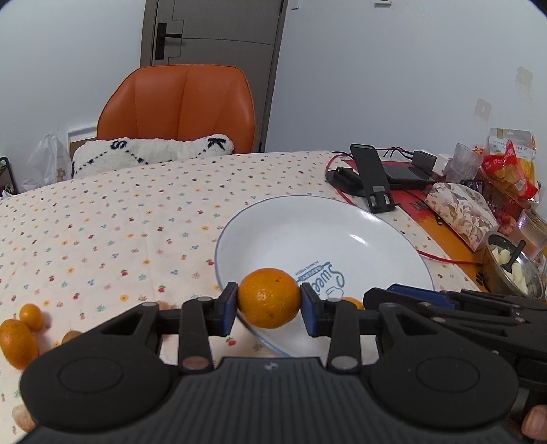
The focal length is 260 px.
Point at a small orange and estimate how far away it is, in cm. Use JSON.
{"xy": [268, 295], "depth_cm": 13.0}
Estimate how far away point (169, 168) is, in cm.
39.0
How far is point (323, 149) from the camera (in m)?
1.278
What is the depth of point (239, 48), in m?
1.300
